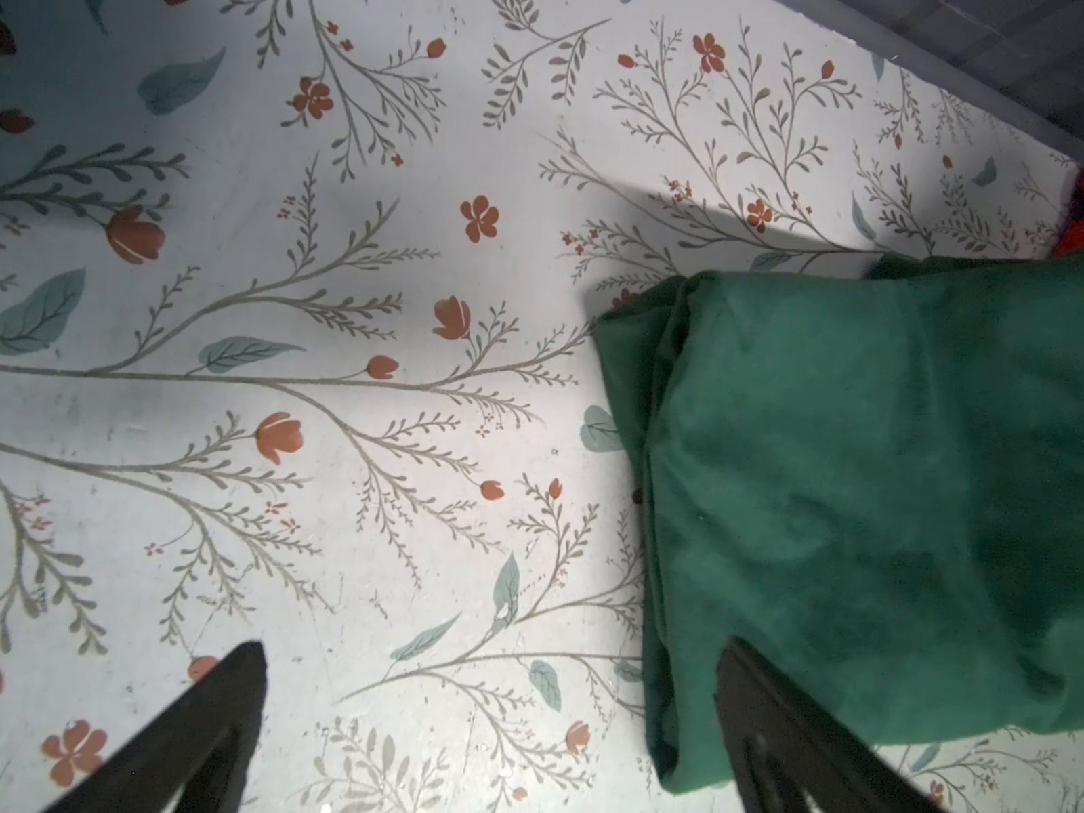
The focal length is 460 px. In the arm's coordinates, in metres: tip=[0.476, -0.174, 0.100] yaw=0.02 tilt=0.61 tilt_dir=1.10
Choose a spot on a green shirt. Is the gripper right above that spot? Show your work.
Green shirt: at (893, 493)
Where the gripper would land: (416, 567)
Error right in the image ≈ 0.221 m
Error up in the image ≈ 0.020 m
Image right, in the arm's axes = (cos(yaw), sin(yaw)) = (cos(0.02), sin(0.02)) = (1.000, 0.020)
Image up, in the arm's axes = (-sin(yaw), cos(yaw)) = (-0.020, 1.000)
Move = error right × image right + error up × image up = 0.221 × (1.000, 0.020) + 0.020 × (-0.020, 1.000) = (0.221, 0.024) m
Goal = tip + move = (0.476, -0.174) + (0.221, 0.024) = (0.697, -0.150) m
Distance to move = √(0.221² + 0.024²) = 0.222 m
Lined up (within 0.02 m)? 0.222 ≥ 0.02, so no
